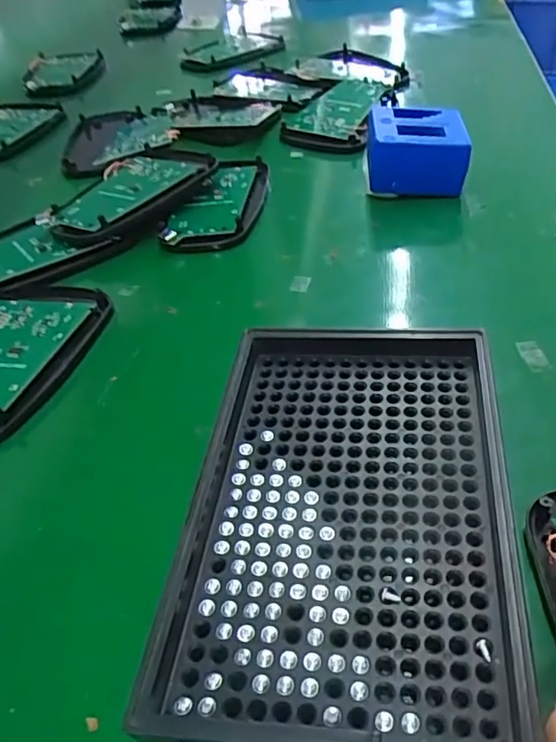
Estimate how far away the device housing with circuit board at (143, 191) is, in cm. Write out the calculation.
Endpoints: (51, 233), (214, 158)
Real span ~ 10.2 cm
Span in the image = sqrt((214 - 51)**2 + (233 - 158)**2) = 179 px
Focal length ~ 550 px
Depth = focal length * real span / span in the image = 550 * 10.2 / 179 = 31.3 cm
